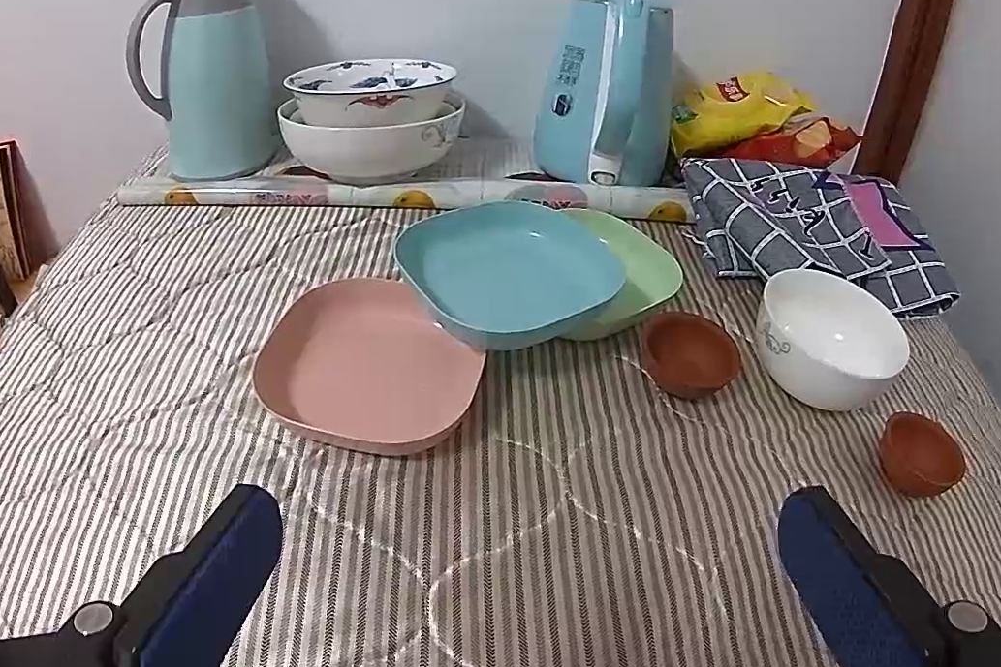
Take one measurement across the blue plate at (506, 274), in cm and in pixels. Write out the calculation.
Actual size ≈ 13.4 cm
Edge pixels: (423, 300), (601, 241)
Apparent size = sqrt((601 - 423)^2 + (300 - 241)^2) = 188 px
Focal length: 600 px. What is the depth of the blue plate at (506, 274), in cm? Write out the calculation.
Depth = focal length * actual size / apparent size = 600 * 13.4 / 188 = 42.8 cm
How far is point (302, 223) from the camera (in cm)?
52.1
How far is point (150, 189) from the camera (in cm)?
51.4
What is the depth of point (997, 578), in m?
0.286
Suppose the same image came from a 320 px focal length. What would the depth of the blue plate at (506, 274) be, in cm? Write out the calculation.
Depth = focal length * actual size / apparent size = 320 * 13.4 / 188 = 22.8 cm
